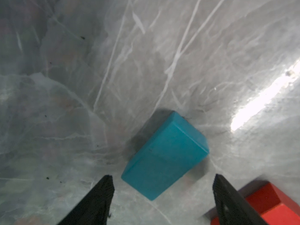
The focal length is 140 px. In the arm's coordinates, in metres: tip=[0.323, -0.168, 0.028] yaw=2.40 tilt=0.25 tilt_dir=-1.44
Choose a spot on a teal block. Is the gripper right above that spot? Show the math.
Teal block: pixel (164, 156)
Going straight down, the gripper lands at: (167, 178)
Offset right in the image ≈ -0.002 m
Offset up in the image ≈ 0.017 m
Image right, in the arm's axes = (cos(yaw), sin(yaw)) = (cos(2.40), sin(2.40)) = (-0.737, 0.675)
Image up, in the arm's axes = (-sin(yaw), cos(yaw)) = (-0.675, -0.737)
Move = offset right * image right + offset up * image up = -0.002 * (-0.737, 0.675) + 0.017 * (-0.675, -0.737) = (-0.010, -0.014) m
Target = tip + move = (0.323, -0.168) + (-0.010, -0.014) = (0.313, -0.182) m
Length of the move = sqrt((-0.010)^2 + (-0.014)^2) = 0.017 m
Lined up (within 0.02 m)? 0.017 < 0.02, so yes
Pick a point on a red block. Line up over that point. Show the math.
Red block: pixel (277, 207)
Going straight down, the gripper lands at: (167, 178)
Offset right in the image ≈ 0.070 m
Offset up in the image ≈ -0.009 m
Image right, in the arm's axes = (cos(yaw), sin(yaw)) = (cos(2.40), sin(2.40)) = (-0.737, 0.675)
Image up, in the arm's axes = (-sin(yaw), cos(yaw)) = (-0.675, -0.737)
Move = offset right * image right + offset up * image up = 0.070 * (-0.737, 0.675) + (-0.009) * (-0.675, -0.737) = (-0.046, 0.054) m
Target = tip + move = (0.323, -0.168) + (-0.046, 0.054) = (0.277, -0.114) m
Length of the move = sqrt((-0.046)^2 + 0.054^2) = 0.071 m
Already lined up (within 0.02 m)? 0.071 >= 0.02, so no
